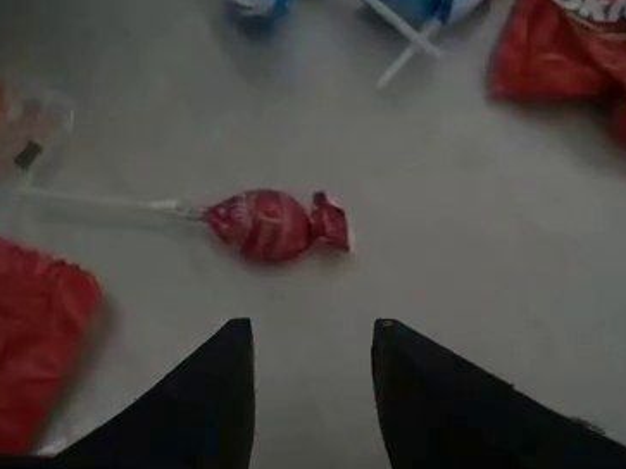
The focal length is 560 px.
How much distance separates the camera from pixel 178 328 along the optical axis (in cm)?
15.3

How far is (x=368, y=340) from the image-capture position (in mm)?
161

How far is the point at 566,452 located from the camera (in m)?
0.060

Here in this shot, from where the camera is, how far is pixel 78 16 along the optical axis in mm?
182

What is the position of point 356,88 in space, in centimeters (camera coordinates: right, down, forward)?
(1.4, -4.9, 19.1)

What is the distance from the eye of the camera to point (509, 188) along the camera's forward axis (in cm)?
18.7

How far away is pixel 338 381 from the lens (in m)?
0.156

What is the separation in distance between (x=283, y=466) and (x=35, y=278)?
0.081m

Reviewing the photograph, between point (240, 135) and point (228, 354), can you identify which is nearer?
point (228, 354)

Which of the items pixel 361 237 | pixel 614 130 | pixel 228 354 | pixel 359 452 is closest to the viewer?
pixel 228 354

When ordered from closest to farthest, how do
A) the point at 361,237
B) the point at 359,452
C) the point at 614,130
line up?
the point at 359,452 < the point at 361,237 < the point at 614,130

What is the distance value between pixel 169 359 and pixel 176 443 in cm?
9.5

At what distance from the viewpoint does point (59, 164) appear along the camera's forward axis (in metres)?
0.163

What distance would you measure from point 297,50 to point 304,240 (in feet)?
0.241

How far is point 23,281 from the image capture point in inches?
5.43

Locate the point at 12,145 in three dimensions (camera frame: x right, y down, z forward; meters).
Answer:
(-0.091, -0.027, 0.163)

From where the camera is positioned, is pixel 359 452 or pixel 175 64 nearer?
pixel 359 452

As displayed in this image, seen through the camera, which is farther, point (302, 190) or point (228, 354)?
point (302, 190)

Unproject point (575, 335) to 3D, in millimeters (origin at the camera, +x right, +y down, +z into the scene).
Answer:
(77, 30, 173)

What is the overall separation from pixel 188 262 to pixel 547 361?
0.108 meters

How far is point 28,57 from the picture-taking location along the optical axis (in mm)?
174

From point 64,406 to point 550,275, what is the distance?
0.146m

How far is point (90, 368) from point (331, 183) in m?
0.089
